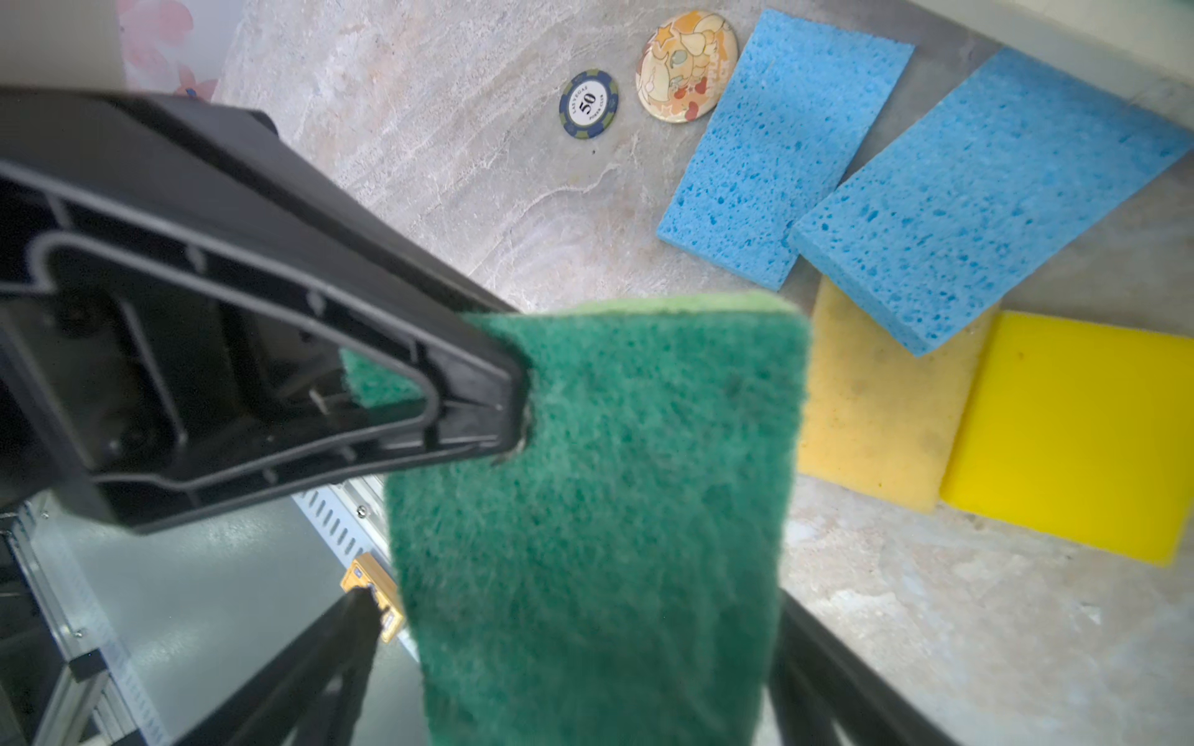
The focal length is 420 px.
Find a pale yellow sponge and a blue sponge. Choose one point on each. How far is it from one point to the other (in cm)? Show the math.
Pale yellow sponge: at (885, 405), depth ≈ 19.8 cm
Blue sponge: at (1030, 151), depth ≈ 17.4 cm
Offset in the image plane ≈ 10.9 cm
Depth offset = 19.8 − 17.4 = 2.4 cm
Total distance = √(offset in the image plane² + depth offset²) = √(10.9² + 2.4²) = 11.2 cm
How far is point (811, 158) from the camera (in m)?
0.214
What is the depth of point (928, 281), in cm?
17.5
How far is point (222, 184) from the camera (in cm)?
6.1
